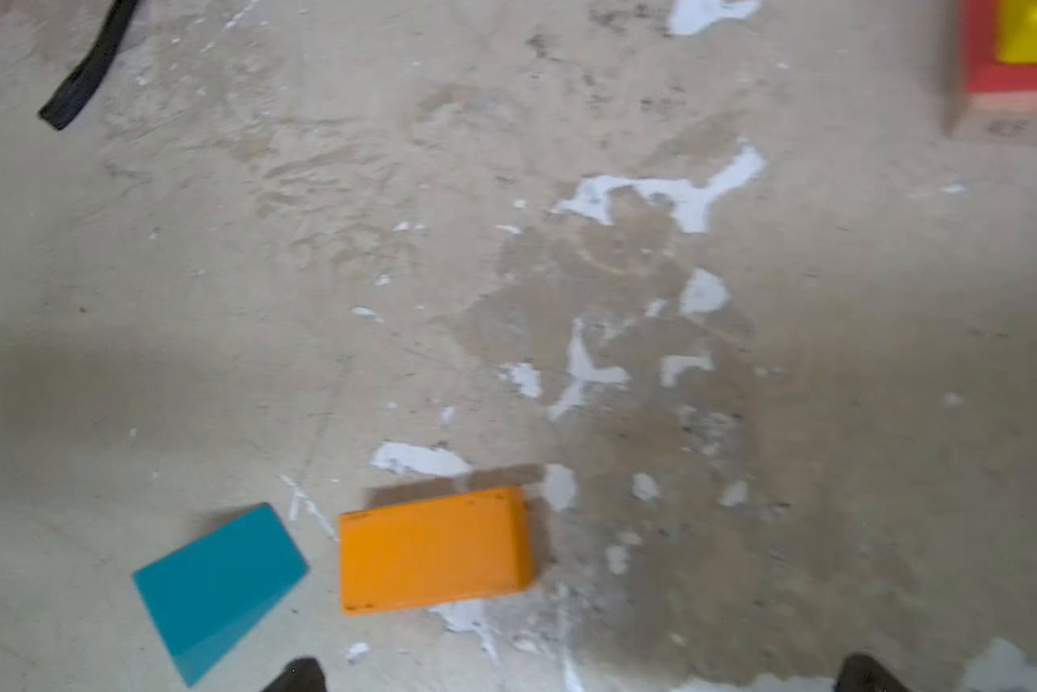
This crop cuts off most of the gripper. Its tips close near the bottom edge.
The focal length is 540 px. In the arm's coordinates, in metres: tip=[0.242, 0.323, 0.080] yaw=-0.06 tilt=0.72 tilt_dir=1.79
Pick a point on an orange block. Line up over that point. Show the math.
Orange block: pixel (442, 550)
Where the gripper would land: (625, 616)
Error right in the picture ≈ -0.052 m
Error up in the picture ≈ 0.019 m
Picture right, in the arm's axes = (cos(yaw), sin(yaw)) = (cos(-0.06), sin(-0.06)) = (0.998, -0.060)
Picture up, in the arm's axes = (-sin(yaw), cos(yaw)) = (0.060, 0.998)
Move = error right × picture right + error up × picture up = -0.052 × (0.998, -0.060) + 0.019 × (0.060, 0.998) = (-0.051, 0.022) m
Goal = tip + move = (0.242, 0.323) + (-0.051, 0.022) = (0.191, 0.345) m
Distance to move = √((-0.051)² + 0.022²) = 0.056 m
Lined up before the move (within 0.02 m)? 0.056 ≥ 0.02, so no
